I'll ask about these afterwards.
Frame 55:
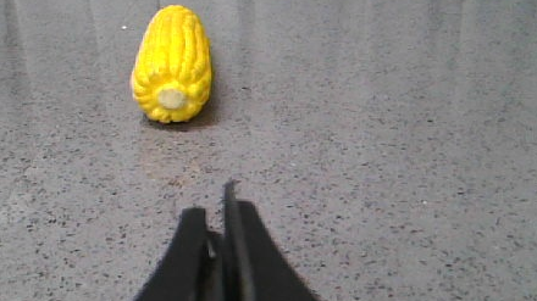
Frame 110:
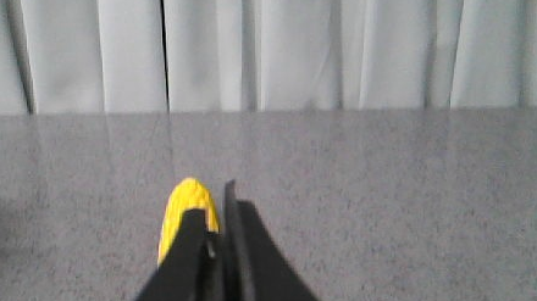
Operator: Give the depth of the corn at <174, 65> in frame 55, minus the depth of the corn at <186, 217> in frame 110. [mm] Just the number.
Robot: 261
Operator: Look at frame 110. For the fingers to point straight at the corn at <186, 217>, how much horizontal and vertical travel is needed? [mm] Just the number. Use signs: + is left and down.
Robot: (7, -11)
